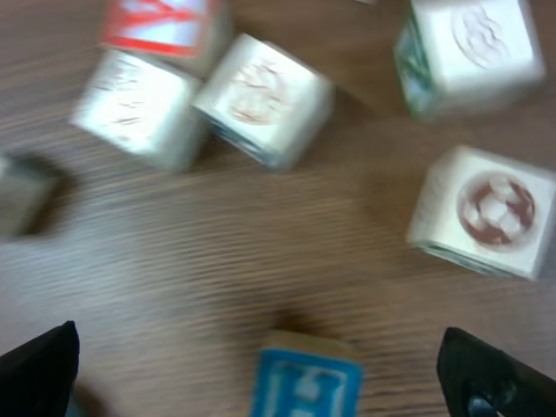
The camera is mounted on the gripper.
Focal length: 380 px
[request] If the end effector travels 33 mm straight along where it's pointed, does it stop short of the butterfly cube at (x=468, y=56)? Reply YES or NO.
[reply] YES.
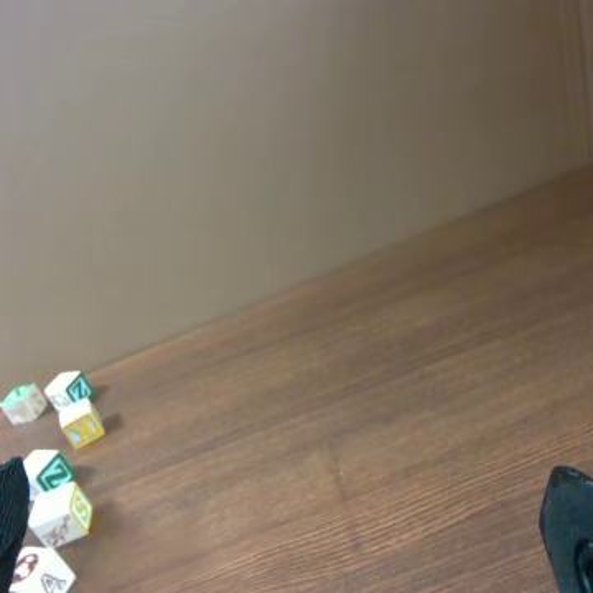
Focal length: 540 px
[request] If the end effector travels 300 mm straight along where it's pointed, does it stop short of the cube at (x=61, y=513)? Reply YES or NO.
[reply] NO.
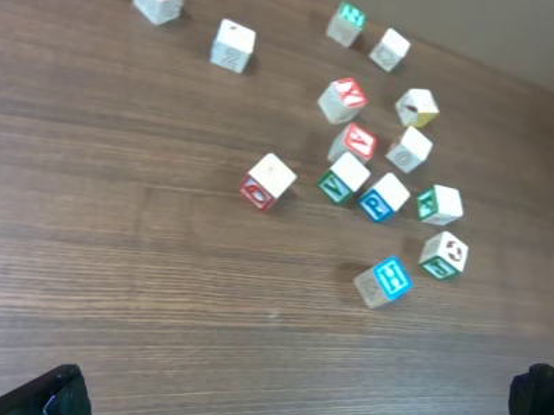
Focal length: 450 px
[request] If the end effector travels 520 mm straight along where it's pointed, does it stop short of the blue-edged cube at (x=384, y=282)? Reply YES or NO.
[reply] NO.
